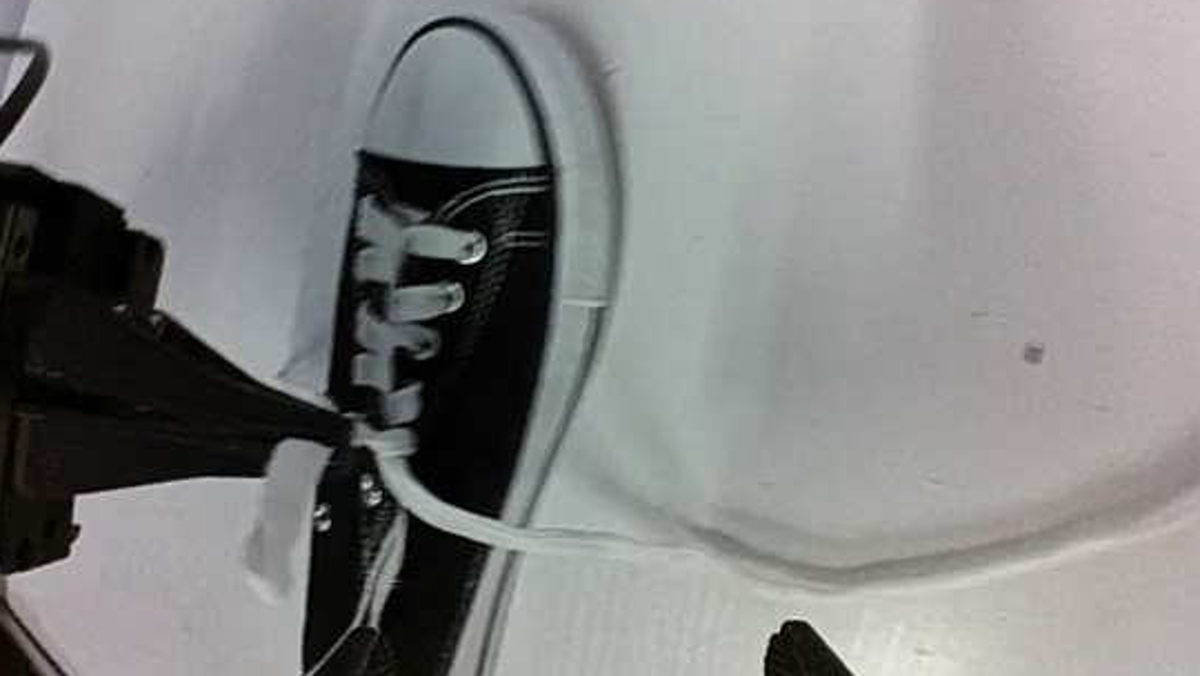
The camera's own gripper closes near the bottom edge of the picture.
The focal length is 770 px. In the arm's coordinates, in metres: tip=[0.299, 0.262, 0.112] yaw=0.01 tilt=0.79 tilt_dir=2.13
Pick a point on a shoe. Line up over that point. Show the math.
Shoe: at (481, 259)
Spot straight below the gripper: (791, 531)
Offset right in the image ≈ -0.078 m
Offset up in the image ≈ 0.077 m
Image right, in the arm's axes = (cos(yaw), sin(yaw)) = (cos(0.01), sin(0.01)) = (1.000, 0.010)
Image up, in the arm's axes = (-sin(yaw), cos(yaw)) = (-0.010, 1.000)
Move = offset right × image right + offset up × image up = -0.078 × (1.000, 0.010) + 0.077 × (-0.010, 1.000) = (-0.079, 0.076) m
Goal = tip + move = (0.299, 0.262) + (-0.079, 0.076) = (0.220, 0.338) m
Distance to move = √((-0.079)² + 0.076²) = 0.110 m
Lined up before moving (within 0.02 m)? 0.110 ≥ 0.02, so no
